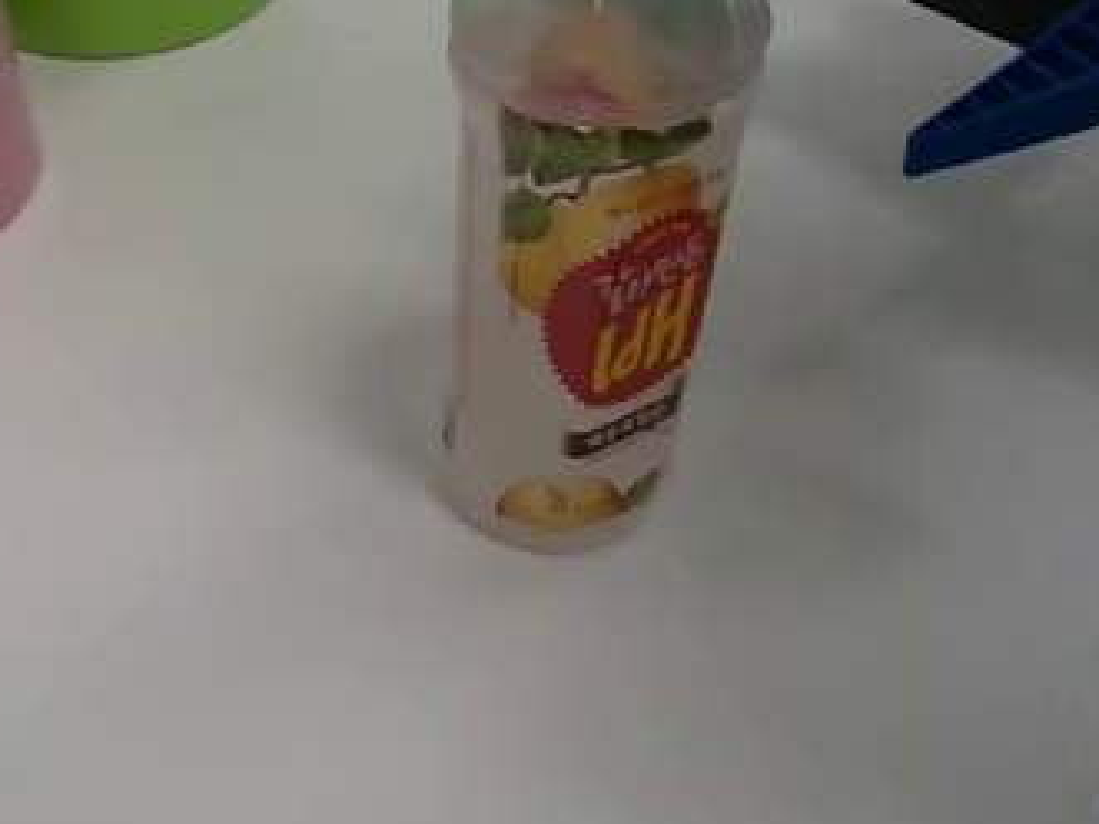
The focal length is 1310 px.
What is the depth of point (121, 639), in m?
0.360
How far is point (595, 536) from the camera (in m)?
0.366
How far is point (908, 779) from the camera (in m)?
0.316
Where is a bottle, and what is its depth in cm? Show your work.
Pixel: (605, 61)
Edge pixels: (461, 103), (747, 108)
Size in the image = √((747 - 461)² + (108 - 103)²) = 286 px
Physical size ≈ 5.9 cm
Depth = focal length · physical size / size in the image = 1310 · 5.9 / 286 = 27.0 cm
